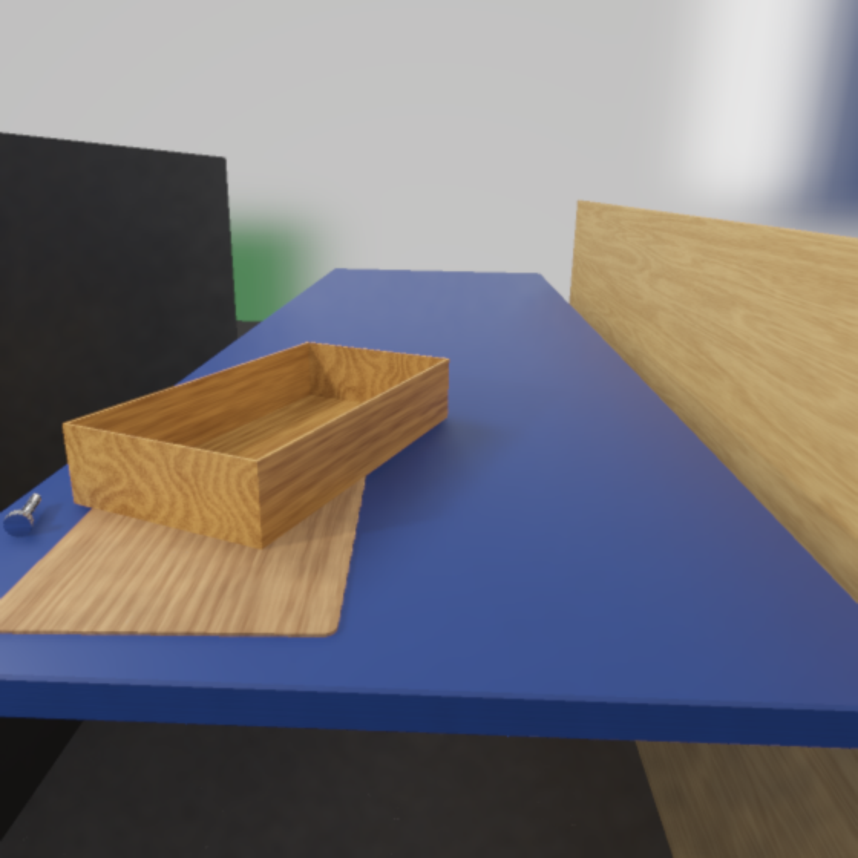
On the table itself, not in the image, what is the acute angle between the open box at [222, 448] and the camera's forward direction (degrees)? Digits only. 23
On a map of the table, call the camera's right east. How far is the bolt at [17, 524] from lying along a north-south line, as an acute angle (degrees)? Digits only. 13
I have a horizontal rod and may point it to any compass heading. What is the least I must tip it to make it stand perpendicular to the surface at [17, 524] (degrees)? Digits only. 0
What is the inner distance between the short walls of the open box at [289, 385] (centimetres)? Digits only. 34.3
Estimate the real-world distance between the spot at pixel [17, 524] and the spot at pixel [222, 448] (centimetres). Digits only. 20.7
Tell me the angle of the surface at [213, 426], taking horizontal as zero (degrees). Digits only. 90
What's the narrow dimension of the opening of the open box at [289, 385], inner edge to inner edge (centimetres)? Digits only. 17.6
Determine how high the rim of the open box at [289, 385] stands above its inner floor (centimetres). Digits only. 6.4
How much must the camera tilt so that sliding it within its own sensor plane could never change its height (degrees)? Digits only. 71
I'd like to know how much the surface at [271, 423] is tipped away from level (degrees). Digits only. 0
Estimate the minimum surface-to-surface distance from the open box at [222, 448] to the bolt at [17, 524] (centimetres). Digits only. 2.3
